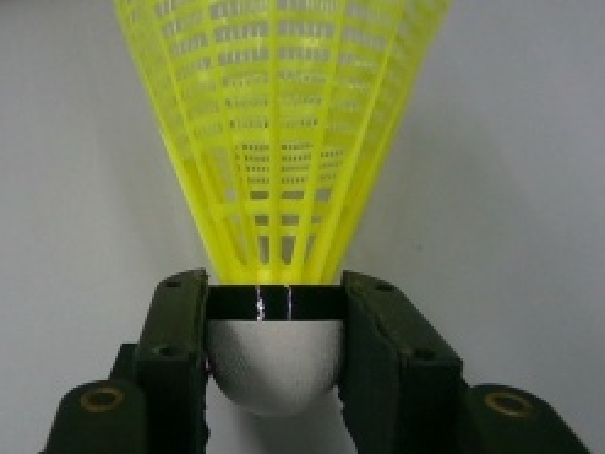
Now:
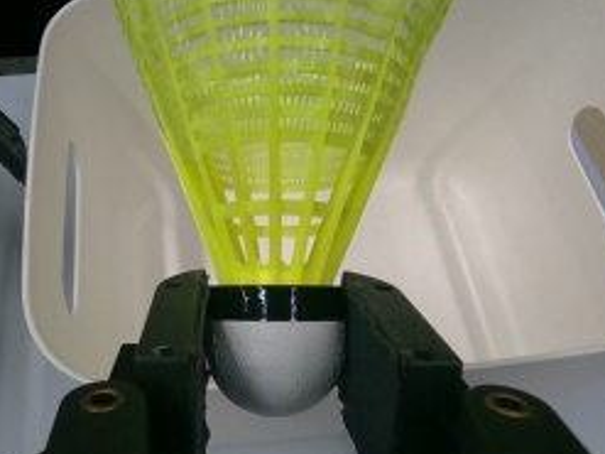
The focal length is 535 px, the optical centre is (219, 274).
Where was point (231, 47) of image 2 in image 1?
moved
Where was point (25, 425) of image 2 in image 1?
out of view
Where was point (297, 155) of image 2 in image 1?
moved
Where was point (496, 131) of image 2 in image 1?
out of view
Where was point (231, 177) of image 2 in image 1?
moved
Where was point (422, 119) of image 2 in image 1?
out of view
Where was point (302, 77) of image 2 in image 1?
moved
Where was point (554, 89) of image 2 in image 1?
out of view
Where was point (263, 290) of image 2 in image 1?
moved
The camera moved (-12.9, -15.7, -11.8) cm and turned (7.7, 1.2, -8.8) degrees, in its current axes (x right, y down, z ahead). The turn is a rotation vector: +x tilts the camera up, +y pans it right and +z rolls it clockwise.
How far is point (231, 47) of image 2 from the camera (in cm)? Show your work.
Same point in image 1: it moved, so can't triangulate
Depth by eye ≈ 8.4 cm
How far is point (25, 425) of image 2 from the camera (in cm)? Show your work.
Same point in image 1: out of view, so can't triangulate
Depth by eye ≈ 29.2 cm
